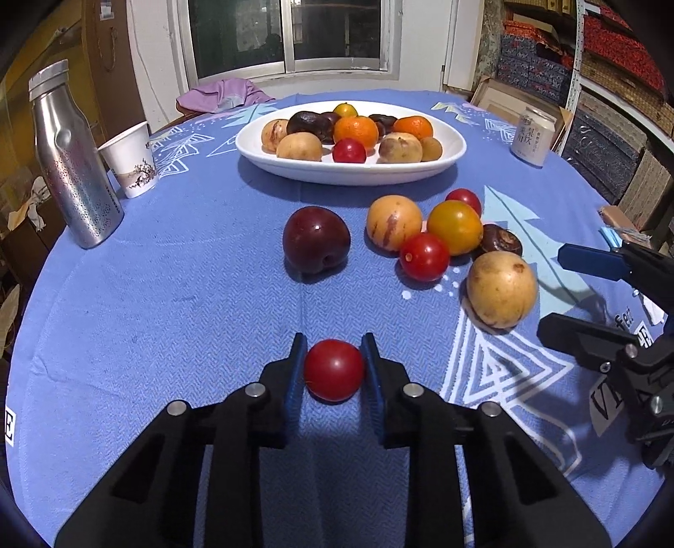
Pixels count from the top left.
which farther point (274, 353) vs point (402, 247) - Point (402, 247).
which farther point (369, 242) vs point (280, 304) - Point (369, 242).
which farther point (140, 332) vs point (240, 414) - Point (140, 332).
